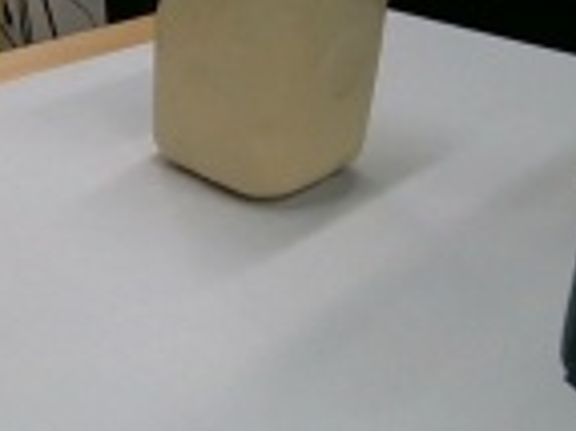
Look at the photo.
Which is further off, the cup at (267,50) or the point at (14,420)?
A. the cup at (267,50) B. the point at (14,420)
A. the cup at (267,50)

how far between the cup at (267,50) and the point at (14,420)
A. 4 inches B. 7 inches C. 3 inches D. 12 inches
B. 7 inches

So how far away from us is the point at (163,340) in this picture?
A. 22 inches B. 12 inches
B. 12 inches

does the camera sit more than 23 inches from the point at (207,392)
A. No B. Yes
A. No

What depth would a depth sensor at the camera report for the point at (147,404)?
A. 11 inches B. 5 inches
A. 11 inches

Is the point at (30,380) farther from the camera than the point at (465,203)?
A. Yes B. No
B. No

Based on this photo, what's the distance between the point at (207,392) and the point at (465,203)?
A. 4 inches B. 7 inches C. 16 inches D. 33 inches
B. 7 inches

